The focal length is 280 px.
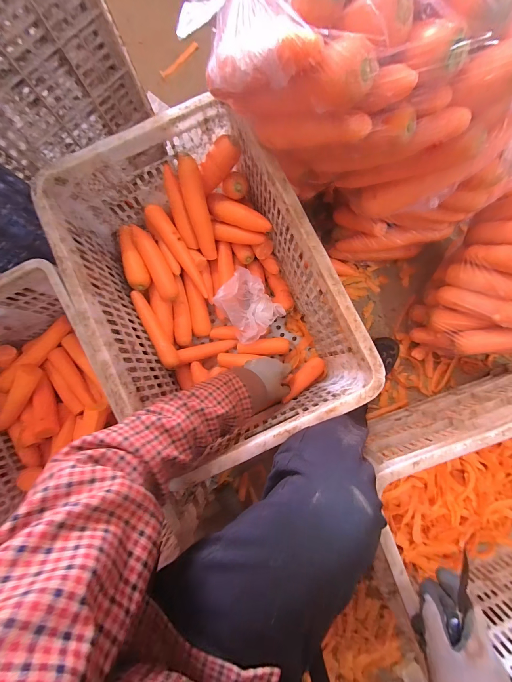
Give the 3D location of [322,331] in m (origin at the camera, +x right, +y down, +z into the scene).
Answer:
(0.127, -0.018, 0.529)

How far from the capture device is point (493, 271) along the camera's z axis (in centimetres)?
50.1

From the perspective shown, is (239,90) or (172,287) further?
(172,287)

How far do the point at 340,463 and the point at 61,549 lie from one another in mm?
230

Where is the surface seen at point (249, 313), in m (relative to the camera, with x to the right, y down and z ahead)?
(-0.013, -0.061, 0.609)

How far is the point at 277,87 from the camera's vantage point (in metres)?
0.296

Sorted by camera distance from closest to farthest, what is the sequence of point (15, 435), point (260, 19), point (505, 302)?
point (260, 19) → point (505, 302) → point (15, 435)

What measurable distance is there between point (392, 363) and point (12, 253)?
2.774 feet

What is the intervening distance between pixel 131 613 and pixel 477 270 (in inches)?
26.55

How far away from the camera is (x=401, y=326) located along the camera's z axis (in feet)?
2.190

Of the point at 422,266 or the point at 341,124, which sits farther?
the point at 422,266

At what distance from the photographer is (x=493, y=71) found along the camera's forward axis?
26.5cm

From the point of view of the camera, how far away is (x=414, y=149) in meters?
0.322

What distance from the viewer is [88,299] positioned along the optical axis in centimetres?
41.3

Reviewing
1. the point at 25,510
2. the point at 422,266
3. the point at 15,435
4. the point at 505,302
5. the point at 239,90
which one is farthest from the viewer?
the point at 422,266

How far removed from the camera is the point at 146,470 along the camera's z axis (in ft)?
0.909

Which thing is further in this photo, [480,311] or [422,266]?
[422,266]

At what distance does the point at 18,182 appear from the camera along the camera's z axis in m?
0.475

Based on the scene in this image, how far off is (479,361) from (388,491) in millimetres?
379

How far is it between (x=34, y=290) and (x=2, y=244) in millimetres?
177

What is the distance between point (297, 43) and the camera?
0.824 feet

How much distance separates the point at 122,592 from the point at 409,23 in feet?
1.774

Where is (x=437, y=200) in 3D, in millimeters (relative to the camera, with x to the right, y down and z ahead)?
(264, -204, 404)
